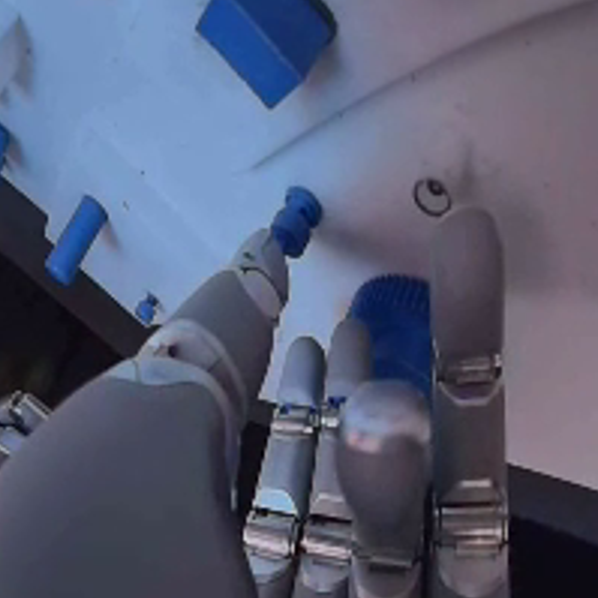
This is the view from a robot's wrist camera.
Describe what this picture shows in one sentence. A grey robotic hand reaches over a pale surface with several blue objects and a small ring scattered on it.
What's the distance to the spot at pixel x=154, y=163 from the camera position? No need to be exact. 17 cm
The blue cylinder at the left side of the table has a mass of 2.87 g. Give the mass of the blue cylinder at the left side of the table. 2.87 g
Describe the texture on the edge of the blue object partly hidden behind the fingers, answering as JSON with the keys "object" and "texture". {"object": "blue object behind the fingers", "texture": "ridged"}
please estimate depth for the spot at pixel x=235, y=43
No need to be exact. 8 cm
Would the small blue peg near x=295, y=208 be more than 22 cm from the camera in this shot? no
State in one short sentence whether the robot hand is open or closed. The robot hand is open, with its fingers extended.
